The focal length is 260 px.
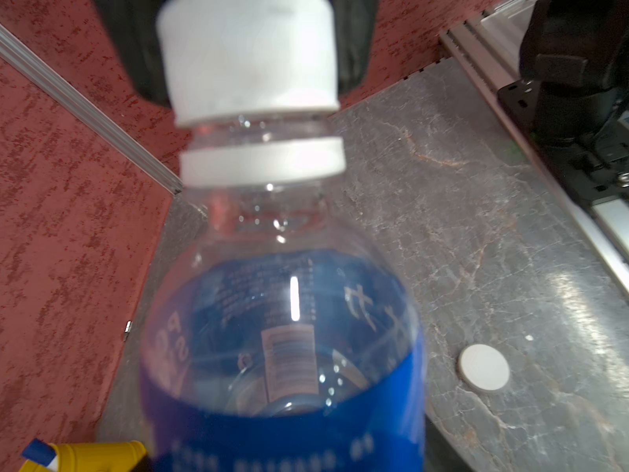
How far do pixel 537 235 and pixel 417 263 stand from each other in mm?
123

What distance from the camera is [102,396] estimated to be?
0.475 metres

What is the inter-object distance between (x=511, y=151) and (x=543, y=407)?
272 mm

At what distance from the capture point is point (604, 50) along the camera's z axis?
22.0 cm

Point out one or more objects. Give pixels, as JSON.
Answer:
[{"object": "white neck ring", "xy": [263, 164]}, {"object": "blue-labelled bottle", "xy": [283, 367]}]

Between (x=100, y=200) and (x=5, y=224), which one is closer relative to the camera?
(x=5, y=224)

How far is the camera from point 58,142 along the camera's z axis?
518mm

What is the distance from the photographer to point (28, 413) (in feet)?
1.255

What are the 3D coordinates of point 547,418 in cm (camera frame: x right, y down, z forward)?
(19.0, 14.0, 23.0)

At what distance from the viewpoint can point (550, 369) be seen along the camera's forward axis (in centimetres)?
24.4

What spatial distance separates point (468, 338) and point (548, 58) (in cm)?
25.3

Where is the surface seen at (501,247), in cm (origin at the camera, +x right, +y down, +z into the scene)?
(20.6, 1.2, 30.6)

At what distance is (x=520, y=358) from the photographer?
0.255 meters

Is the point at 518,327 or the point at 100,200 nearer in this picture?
the point at 518,327

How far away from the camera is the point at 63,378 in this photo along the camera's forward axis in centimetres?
43.1

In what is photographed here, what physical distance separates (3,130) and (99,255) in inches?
10.14

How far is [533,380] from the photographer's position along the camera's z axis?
9.63 inches

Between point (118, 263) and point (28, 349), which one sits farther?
point (118, 263)
